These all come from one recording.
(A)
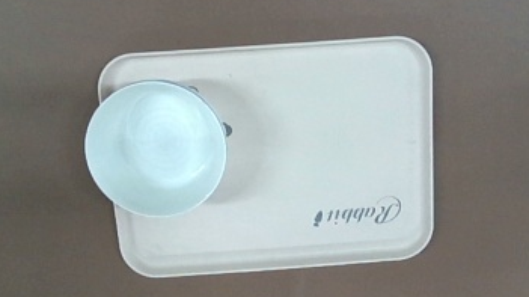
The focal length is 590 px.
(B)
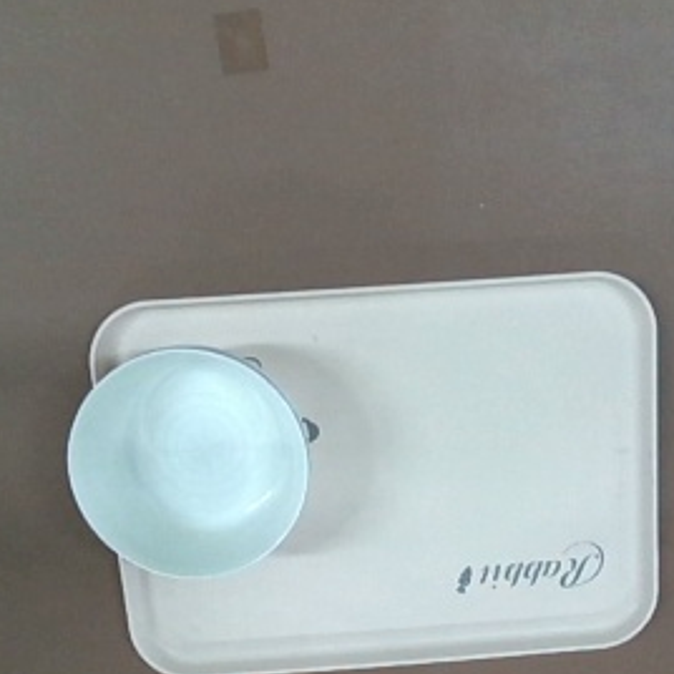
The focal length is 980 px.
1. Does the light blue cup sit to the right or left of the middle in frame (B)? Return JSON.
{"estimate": "left"}
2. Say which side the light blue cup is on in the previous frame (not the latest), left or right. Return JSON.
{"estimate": "left"}
